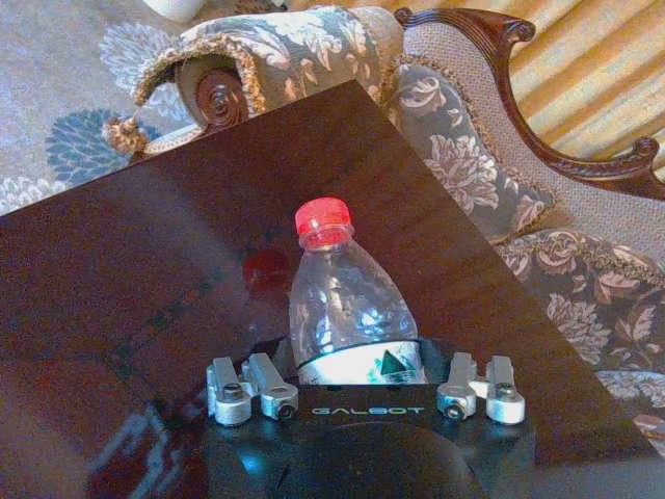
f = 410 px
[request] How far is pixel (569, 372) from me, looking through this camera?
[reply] That's 45.5 cm.
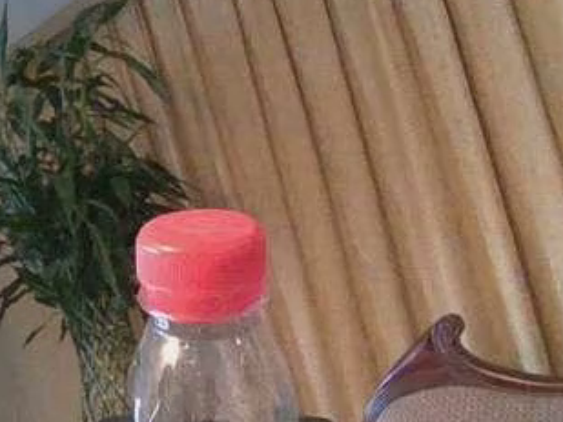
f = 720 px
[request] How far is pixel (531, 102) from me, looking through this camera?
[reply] That's 209.1 cm.
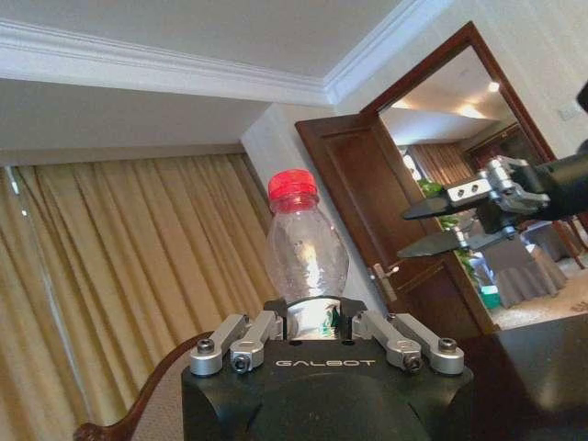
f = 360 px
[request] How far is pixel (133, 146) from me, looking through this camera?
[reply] That's 220.3 cm.
